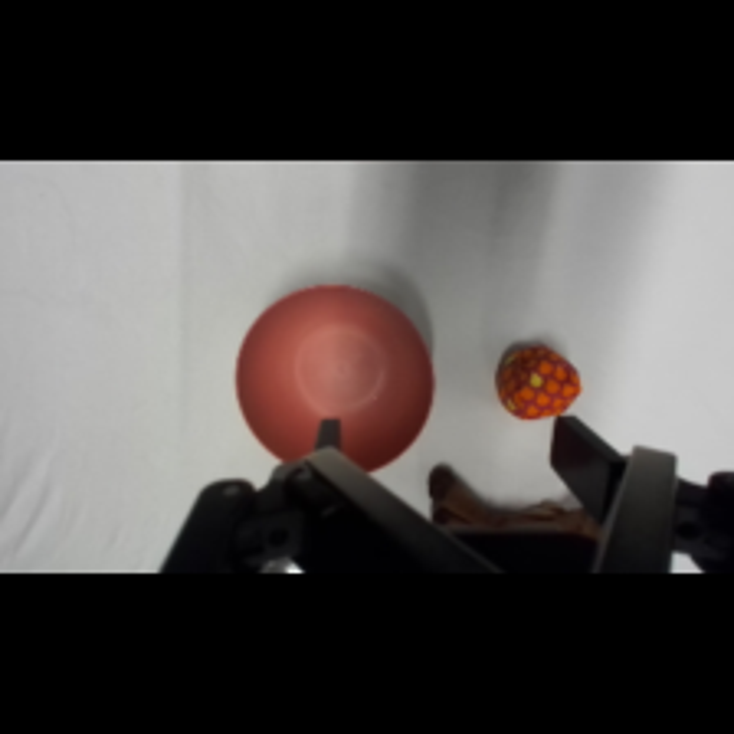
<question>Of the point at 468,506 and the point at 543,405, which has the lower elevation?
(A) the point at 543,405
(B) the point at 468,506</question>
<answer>(B) the point at 468,506</answer>
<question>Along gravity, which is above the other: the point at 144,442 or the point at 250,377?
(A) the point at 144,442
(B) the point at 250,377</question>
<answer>(B) the point at 250,377</answer>
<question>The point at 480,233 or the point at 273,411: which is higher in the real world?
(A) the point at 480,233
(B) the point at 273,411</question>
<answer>(B) the point at 273,411</answer>
